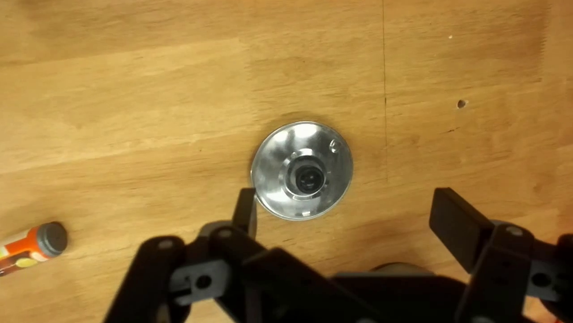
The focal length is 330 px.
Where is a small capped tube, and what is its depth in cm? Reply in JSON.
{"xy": [31, 248], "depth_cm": 26.3}
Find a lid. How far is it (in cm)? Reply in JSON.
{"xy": [301, 170], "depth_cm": 30.1}
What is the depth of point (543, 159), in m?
0.360
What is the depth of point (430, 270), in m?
0.377
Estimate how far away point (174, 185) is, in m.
0.297
